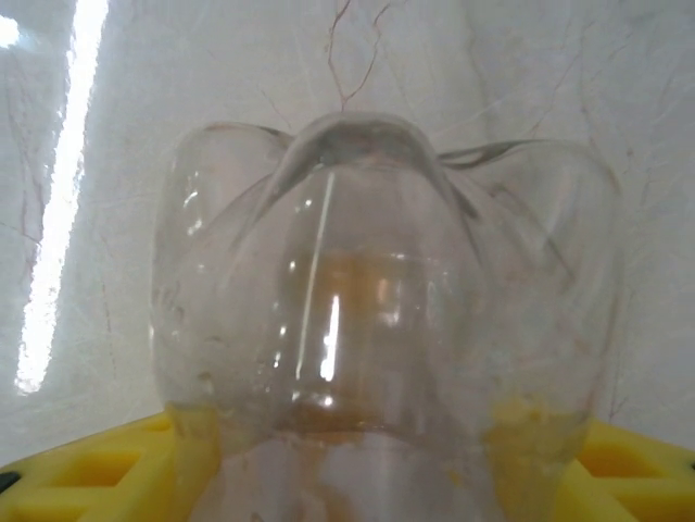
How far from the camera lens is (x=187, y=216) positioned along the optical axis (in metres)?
0.098

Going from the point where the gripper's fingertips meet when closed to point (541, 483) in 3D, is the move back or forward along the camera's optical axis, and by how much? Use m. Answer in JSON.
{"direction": "back", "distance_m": 0.032}

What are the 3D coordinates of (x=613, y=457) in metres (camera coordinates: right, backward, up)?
(0.043, -0.067, -0.031)

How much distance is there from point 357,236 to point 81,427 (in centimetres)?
8.0

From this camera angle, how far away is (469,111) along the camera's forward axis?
10.5cm

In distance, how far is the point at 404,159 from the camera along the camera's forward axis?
3.97 inches

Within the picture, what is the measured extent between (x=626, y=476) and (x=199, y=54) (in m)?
0.111

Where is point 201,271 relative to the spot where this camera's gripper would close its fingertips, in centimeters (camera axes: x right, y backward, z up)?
(-3.4, -0.4, 3.3)

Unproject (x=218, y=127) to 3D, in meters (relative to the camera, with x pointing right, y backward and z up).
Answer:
(-0.028, -0.096, 0.030)

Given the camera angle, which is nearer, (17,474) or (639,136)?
(17,474)

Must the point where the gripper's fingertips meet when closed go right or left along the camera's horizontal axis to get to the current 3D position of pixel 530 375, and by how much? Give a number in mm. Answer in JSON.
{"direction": "right", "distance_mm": 49}

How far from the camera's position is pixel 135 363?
0.331ft

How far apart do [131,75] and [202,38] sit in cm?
1.7

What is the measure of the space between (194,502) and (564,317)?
0.333ft

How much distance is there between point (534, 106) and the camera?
0.108 meters

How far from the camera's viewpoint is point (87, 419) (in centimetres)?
10.1

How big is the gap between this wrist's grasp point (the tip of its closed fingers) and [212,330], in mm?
36

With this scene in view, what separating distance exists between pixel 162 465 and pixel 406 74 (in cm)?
9.4

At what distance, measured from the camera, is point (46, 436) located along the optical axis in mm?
100

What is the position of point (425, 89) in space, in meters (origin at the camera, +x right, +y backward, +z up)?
(0.020, -0.103, 0.042)

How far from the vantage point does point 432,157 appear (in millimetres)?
105

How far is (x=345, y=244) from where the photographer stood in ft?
0.308

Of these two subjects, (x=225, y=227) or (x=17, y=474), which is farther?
(x=225, y=227)

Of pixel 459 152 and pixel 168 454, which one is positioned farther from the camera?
pixel 459 152

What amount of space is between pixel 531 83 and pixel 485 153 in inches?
0.83
